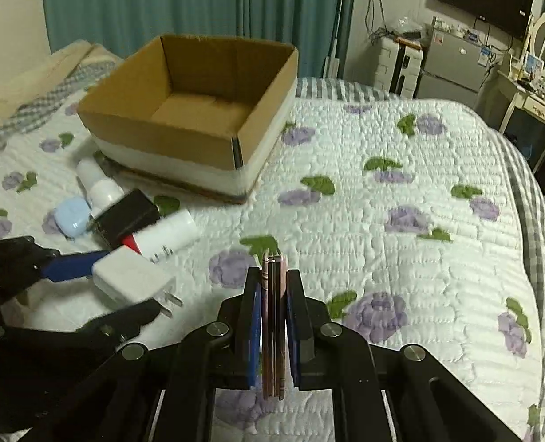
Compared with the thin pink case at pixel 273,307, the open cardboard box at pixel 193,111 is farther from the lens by 27.8 centimeters.
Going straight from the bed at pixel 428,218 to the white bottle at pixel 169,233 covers 25.0 centimeters.
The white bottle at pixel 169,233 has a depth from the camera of 25.1 centimeters.
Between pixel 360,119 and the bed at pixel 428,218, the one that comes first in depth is the bed at pixel 428,218.
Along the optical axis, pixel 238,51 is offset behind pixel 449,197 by 6.3 centimeters.
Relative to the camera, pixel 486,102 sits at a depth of 134.8 centimeters.
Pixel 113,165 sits 33.0 centimeters from the camera.
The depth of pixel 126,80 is 29.8 centimeters.
